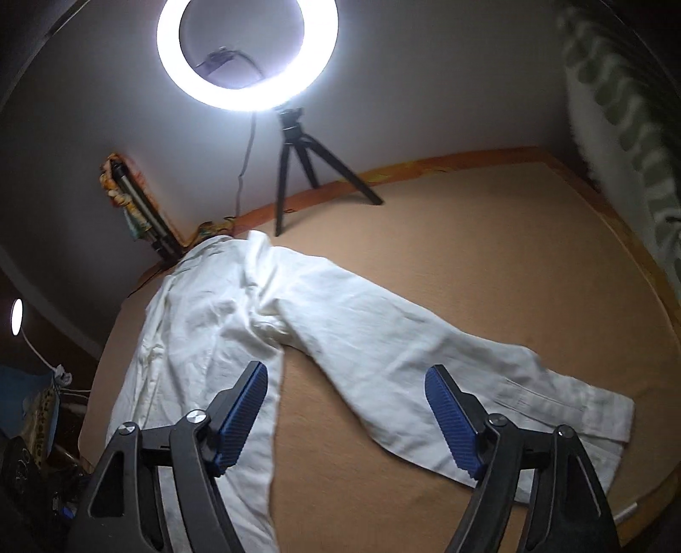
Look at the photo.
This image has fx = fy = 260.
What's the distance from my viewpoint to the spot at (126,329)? Approximately 18.5 inches.
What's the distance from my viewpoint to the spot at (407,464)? Approximately 6.4 inches.
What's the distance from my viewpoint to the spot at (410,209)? Approximately 13.4 inches.
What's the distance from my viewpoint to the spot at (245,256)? Approximately 14.5 inches.
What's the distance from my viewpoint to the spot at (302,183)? Approximately 19.6 inches.
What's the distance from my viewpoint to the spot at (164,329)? Approximately 14.2 inches.
